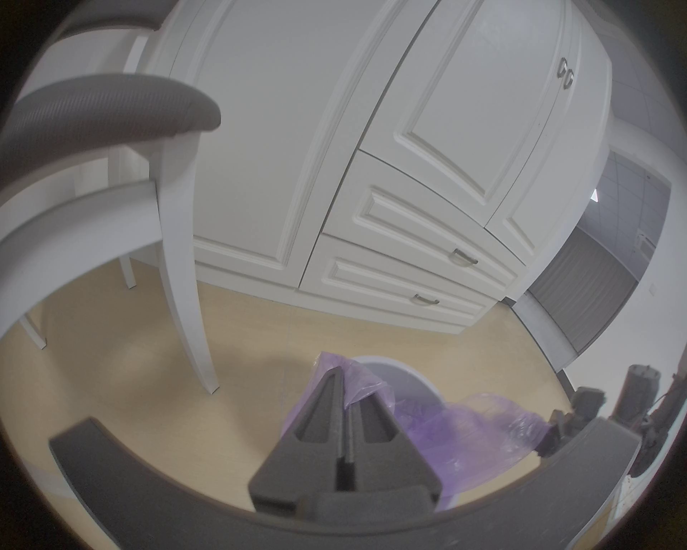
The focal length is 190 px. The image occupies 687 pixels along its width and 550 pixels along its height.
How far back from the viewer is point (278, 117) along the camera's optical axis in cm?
24.8

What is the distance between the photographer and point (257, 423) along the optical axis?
0.913ft

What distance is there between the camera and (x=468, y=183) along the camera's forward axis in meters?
0.350

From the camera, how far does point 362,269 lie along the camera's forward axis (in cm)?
48.1

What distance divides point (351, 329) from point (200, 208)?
0.527 metres

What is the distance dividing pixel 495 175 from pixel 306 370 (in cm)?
66.2

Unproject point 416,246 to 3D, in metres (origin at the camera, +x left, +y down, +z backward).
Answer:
(-0.182, -0.073, -0.442)

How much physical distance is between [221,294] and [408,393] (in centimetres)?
51.0

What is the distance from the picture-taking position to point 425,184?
1.143 feet

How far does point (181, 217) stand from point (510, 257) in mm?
791

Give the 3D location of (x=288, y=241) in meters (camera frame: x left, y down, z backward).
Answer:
(0.124, -0.077, -0.404)

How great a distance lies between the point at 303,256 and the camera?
0.433m

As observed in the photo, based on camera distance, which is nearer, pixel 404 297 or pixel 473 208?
pixel 473 208

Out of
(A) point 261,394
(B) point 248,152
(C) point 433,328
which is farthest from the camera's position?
(C) point 433,328

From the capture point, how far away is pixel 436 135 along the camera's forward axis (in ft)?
0.935

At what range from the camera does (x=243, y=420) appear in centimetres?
27.0

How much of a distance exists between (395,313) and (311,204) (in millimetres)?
455

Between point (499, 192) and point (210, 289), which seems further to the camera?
point (210, 289)

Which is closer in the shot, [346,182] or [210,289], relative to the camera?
[346,182]

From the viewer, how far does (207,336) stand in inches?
14.31

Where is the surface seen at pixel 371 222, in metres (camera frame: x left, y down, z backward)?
(-0.061, -0.116, -0.393)

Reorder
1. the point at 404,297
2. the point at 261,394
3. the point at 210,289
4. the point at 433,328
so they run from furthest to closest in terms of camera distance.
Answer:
the point at 433,328 > the point at 404,297 > the point at 210,289 > the point at 261,394

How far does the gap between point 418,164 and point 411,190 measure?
0.178 feet
